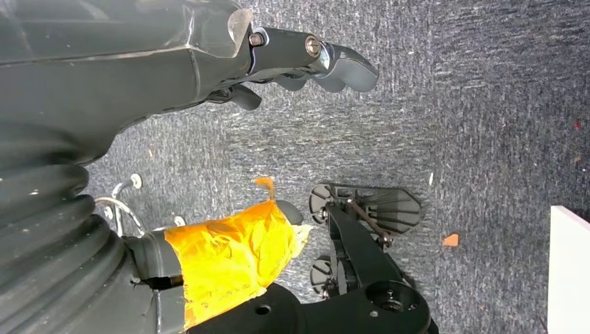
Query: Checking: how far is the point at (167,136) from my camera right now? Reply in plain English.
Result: The point at (167,136) is at a depth of 88.8 centimeters.
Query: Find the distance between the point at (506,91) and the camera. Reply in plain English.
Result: The camera is separated from the point at (506,91) by 53.1 centimeters.
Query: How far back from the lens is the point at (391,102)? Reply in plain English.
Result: The camera's distance to the point at (391,102) comes out to 61.3 centimeters.
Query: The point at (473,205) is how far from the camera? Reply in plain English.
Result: The estimated depth of the point at (473,205) from the camera is 58.4 centimeters.
